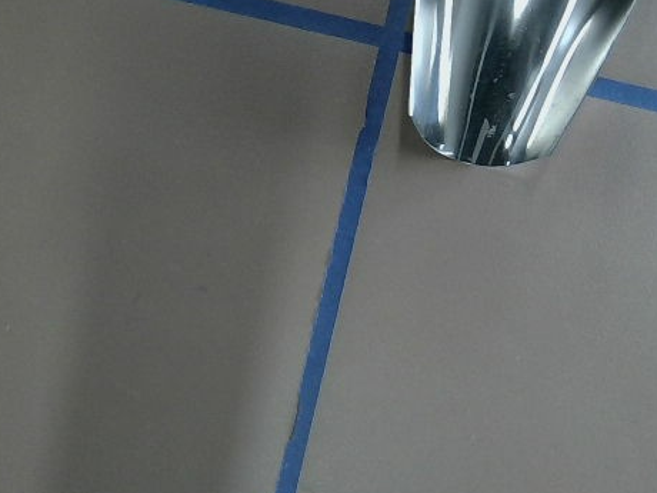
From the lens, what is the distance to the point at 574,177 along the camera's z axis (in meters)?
0.31

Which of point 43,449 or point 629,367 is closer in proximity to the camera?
point 629,367

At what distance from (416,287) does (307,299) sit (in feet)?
0.18

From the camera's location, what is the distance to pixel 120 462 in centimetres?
34.0

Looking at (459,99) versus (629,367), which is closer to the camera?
(459,99)

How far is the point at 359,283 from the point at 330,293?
0.049 ft

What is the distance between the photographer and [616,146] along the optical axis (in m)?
0.31

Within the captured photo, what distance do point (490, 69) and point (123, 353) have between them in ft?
0.73

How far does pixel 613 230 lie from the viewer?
12.41 inches

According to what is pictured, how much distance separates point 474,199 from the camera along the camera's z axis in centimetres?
31.8

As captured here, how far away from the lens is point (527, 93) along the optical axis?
0.938ft

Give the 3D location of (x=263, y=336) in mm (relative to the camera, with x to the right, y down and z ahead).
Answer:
(-32, 44, 330)

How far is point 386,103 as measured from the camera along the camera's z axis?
316 mm

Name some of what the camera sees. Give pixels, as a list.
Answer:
- metal scoop [532, 15]

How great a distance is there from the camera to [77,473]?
0.34 metres

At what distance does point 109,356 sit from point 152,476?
64mm

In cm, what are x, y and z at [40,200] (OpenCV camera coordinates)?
(-14.0, -2.2, 33.1)

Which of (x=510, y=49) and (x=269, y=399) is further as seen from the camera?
(x=269, y=399)
